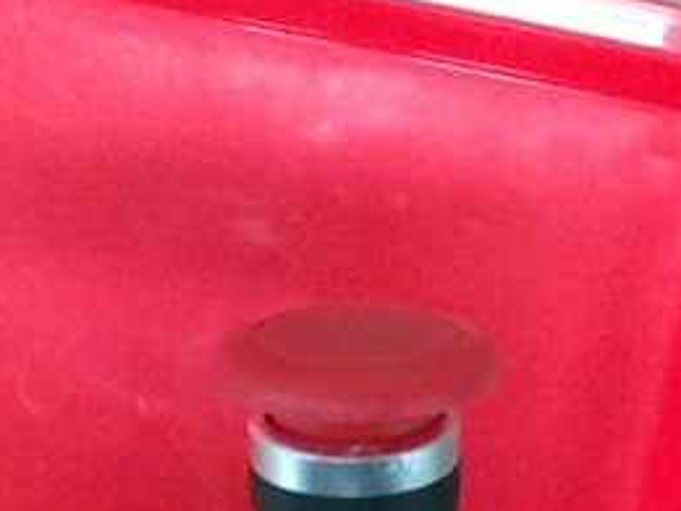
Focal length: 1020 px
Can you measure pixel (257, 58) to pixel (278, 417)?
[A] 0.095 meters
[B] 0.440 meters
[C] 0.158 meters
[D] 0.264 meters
C

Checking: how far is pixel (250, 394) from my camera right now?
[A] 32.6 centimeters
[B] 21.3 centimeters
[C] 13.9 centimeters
C

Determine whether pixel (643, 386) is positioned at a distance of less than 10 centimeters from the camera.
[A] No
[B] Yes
A

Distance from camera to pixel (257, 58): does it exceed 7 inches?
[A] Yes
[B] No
A

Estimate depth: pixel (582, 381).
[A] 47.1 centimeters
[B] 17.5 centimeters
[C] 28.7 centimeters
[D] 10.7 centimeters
C

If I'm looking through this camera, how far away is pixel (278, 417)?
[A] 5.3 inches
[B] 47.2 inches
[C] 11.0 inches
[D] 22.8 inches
A

